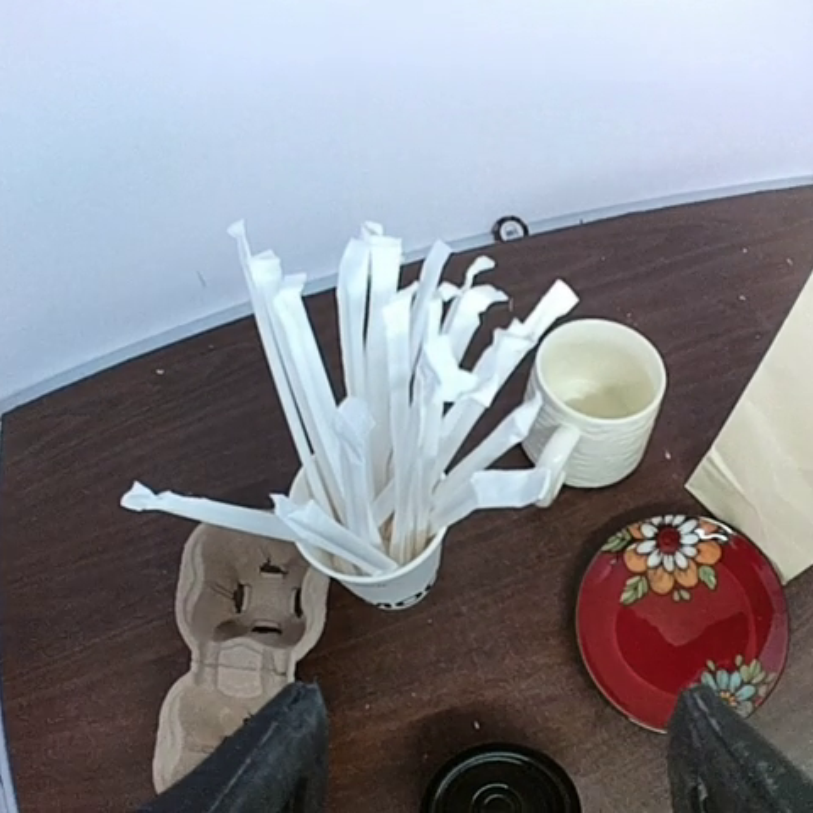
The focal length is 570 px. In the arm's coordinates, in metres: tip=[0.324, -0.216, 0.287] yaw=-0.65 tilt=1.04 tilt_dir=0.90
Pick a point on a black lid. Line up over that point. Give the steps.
Black lid: pixel (498, 778)
Where the gripper would land: (482, 756)
Gap right in the image: about 0.010 m
Gap up in the image: about -0.013 m
Image right, in the arm's axes = (cos(yaw), sin(yaw)) = (cos(-0.65), sin(-0.65)) = (0.796, -0.605)
Image up, in the arm's axes = (-sin(yaw), cos(yaw)) = (0.605, 0.796)
Move = gap right * image right + gap up * image up = 0.010 * (0.796, -0.605) + (-0.013) * (0.605, 0.796) = (0.000, -0.016) m
Target = tip + move = (0.324, -0.216) + (0.000, -0.016) = (0.324, -0.232) m
Length of the move = sqrt(0.000^2 + (-0.016)^2) = 0.016 m
Lined up before moving (within 0.02 m)? 0.016 < 0.02, so yes
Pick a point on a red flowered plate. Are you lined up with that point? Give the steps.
Red flowered plate: pixel (683, 605)
Where the gripper would land: (482, 756)
Gap right in the image: about 0.139 m
Gap up in the image: about 0.100 m
Image right, in the arm's axes = (cos(yaw), sin(yaw)) = (cos(-0.65), sin(-0.65)) = (0.796, -0.605)
Image up, in the arm's axes = (-sin(yaw), cos(yaw)) = (0.605, 0.796)
Move = gap right * image right + gap up * image up = 0.139 * (0.796, -0.605) + 0.100 * (0.605, 0.796) = (0.171, -0.004) m
Target = tip + move = (0.324, -0.216) + (0.171, -0.004) = (0.495, -0.220) m
Length of the move = sqrt(0.171^2 + (-0.004)^2) = 0.171 m
Lined up (within 0.02 m)? 0.171 >= 0.02, so no
